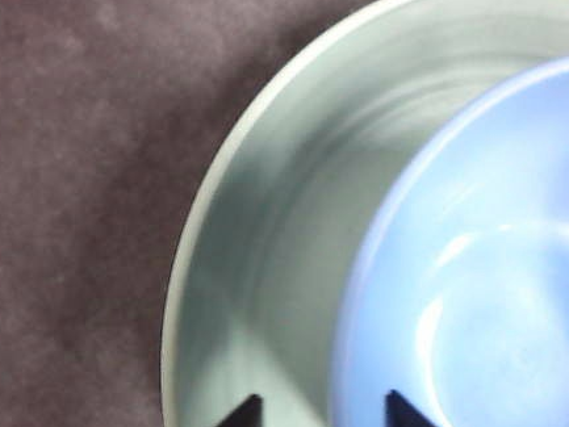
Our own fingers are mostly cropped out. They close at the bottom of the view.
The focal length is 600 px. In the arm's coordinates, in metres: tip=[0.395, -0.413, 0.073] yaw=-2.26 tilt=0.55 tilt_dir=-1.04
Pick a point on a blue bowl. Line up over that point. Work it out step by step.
Blue bowl: pixel (543, 289)
Going straight down, the gripper lands at: (331, 410)
Gap right in the image ≈ 0.068 m
Gap up in the image ≈ 0.030 m
Image right, in the arm's axes = (cos(yaw), sin(yaw)) = (cos(-2.26), sin(-2.26)) = (-0.636, -0.772)
Image up, in the arm's axes = (-sin(yaw), cos(yaw)) = (0.772, -0.636)
Move = gap right × image right + gap up × image up = 0.068 × (-0.636, -0.772) + 0.030 × (0.772, -0.636) = (-0.020, -0.072) m
New position = tip + move = (0.395, -0.413) + (-0.020, -0.072) = (0.375, -0.485) m
Distance to move = √((-0.020)² + (-0.072)²) = 0.075 m
Already lined up (within 0.02 m)? 0.075 ≥ 0.02, so no
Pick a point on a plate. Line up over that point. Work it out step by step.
Plate: pixel (304, 171)
Going straight down, the gripper lands at: (331, 410)
Gap right in the image ≈ -0.001 m
Gap up in the image ≈ 0.060 m
Image right, in the arm's axes = (cos(yaw), sin(yaw)) = (cos(-2.26), sin(-2.26)) = (-0.636, -0.772)
Image up, in the arm's axes = (-sin(yaw), cos(yaw)) = (0.772, -0.636)
Move = gap right × image right + gap up × image up = -0.001 × (-0.636, -0.772) + 0.060 × (0.772, -0.636) = (0.047, -0.037) m
New position = tip + move = (0.395, -0.413) + (0.047, -0.037) = (0.442, -0.450) m
Distance to move = √(0.047² + (-0.037)²) = 0.060 m
Already lined up (within 0.02 m)? 0.060 ≥ 0.02, so no
